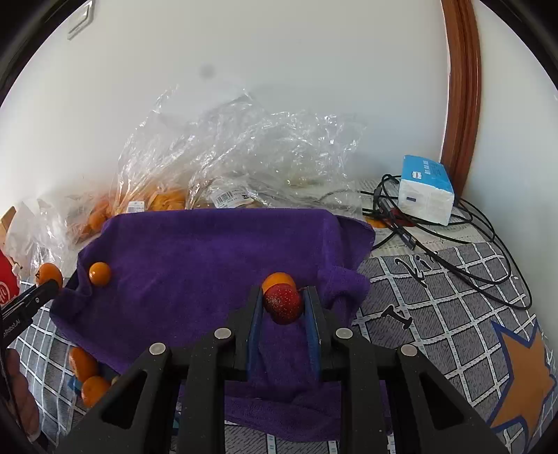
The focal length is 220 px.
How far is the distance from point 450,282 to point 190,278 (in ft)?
0.961

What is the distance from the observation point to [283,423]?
91 mm

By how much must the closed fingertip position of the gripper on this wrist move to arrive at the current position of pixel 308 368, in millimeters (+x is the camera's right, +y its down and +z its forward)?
(18, 62, 11)

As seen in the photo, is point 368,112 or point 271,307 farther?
point 368,112

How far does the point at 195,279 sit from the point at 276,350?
0.115 m

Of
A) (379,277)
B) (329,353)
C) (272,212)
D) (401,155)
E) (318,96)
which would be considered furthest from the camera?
(401,155)

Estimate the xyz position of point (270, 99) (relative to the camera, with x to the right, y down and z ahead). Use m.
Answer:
(-0.020, -0.231, 0.307)

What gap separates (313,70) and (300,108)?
0.075 meters

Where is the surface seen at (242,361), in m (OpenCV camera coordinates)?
(-0.014, 0.042, 0.064)

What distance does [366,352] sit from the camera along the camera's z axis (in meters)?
0.063

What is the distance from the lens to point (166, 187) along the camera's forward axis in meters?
0.319

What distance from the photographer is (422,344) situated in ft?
0.440

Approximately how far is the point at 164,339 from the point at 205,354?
138 mm

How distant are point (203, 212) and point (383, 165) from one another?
0.349m

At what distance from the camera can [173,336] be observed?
16.3 cm

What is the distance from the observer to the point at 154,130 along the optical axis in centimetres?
27.1

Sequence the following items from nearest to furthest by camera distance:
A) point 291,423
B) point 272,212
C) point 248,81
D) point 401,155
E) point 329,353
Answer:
point 329,353 → point 291,423 → point 272,212 → point 248,81 → point 401,155

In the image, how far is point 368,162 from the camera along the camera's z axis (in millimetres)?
382

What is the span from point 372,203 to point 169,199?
12.65 inches

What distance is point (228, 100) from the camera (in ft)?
0.974

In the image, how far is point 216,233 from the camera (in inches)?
10.18

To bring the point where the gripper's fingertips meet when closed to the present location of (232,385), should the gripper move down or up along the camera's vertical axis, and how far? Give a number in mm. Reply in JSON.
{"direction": "down", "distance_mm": 75}

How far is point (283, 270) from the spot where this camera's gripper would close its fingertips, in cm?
8.7

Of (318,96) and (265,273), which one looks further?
(318,96)

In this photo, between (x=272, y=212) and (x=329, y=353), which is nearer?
(x=329, y=353)

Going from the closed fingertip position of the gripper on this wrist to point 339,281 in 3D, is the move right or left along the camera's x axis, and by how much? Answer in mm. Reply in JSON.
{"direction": "right", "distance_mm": 41}

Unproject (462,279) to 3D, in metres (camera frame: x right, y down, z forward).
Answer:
(0.213, 0.050, 0.186)
